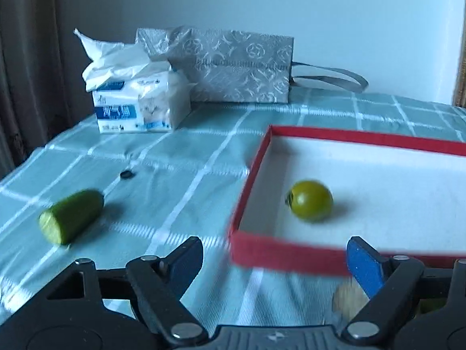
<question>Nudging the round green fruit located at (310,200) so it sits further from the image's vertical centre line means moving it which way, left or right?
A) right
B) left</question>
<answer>A</answer>
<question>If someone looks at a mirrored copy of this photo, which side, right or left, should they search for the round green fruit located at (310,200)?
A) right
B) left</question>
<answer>B</answer>
